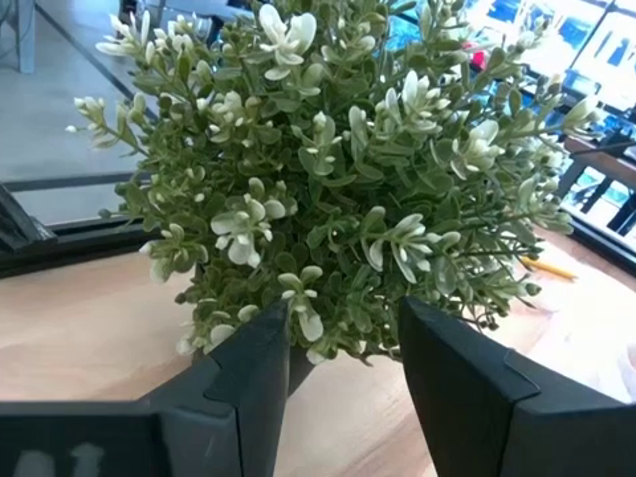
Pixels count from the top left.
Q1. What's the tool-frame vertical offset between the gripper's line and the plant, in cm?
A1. 2.9 cm up

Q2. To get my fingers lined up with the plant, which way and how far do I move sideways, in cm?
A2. 0.2 cm to the right

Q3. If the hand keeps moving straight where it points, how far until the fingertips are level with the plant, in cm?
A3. Roughly 3.3 cm

